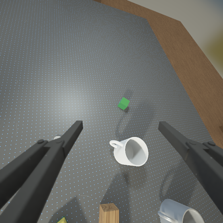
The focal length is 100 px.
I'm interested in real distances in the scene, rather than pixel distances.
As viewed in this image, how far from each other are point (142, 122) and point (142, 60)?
0.453 meters

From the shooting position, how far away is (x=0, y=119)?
31.0 centimetres

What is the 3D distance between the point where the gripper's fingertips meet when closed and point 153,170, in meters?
0.382

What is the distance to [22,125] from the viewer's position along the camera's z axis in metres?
0.322

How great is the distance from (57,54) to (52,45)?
62 mm

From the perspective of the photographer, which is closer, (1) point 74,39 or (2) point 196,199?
(2) point 196,199

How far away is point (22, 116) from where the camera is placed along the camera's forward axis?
33.3 cm

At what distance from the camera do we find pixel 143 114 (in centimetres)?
49.8

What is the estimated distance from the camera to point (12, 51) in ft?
1.357

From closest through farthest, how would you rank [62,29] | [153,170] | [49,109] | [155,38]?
[49,109] < [153,170] < [62,29] < [155,38]

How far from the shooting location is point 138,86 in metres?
0.569

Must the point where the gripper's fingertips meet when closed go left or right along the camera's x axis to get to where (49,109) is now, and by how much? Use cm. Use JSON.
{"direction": "left", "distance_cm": 23.9}

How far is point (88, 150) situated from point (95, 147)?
0.025 meters

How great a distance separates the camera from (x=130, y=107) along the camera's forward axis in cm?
49.0

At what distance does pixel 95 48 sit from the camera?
22.91 inches

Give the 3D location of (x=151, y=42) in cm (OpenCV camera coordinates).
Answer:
(33.6, -57.1, 83.6)

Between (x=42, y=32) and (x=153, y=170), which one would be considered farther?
(x=42, y=32)

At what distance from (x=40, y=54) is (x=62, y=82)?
172 millimetres

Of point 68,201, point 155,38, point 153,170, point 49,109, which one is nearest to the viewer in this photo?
point 68,201

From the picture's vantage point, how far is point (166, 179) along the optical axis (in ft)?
1.319

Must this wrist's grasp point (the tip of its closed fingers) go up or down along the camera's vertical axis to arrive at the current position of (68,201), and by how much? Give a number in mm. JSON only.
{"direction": "down", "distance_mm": 238}

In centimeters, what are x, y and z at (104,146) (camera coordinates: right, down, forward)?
(-2.5, 13.2, 37.7)

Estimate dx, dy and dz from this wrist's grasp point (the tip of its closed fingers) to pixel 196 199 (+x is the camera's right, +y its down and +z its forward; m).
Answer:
(0.334, 0.341, 0.279)

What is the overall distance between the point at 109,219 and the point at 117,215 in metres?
0.025

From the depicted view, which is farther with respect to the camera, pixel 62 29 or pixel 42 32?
pixel 62 29

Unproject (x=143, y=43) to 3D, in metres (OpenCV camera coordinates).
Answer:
(0.251, -0.535, 0.788)

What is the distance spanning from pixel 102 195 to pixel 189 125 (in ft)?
1.886
